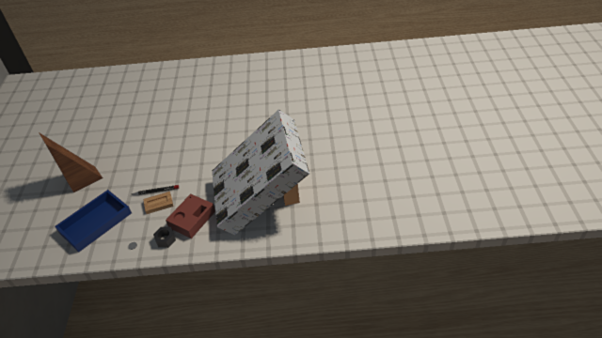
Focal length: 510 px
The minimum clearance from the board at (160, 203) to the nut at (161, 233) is 6.5 centimetres.
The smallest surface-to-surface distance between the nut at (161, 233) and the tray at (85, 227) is 10.0 centimetres.
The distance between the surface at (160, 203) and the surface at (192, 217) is 10.3 centimetres.
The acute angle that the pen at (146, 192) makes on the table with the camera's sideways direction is 9 deg.
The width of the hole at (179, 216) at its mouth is 2.4 centimetres.
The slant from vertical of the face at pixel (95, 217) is 90 deg.
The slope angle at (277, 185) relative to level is 90 deg.
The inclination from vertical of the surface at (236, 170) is 50 deg.
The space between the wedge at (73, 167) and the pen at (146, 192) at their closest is 10.2 centimetres.
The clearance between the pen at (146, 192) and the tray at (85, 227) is 3.0 centimetres.
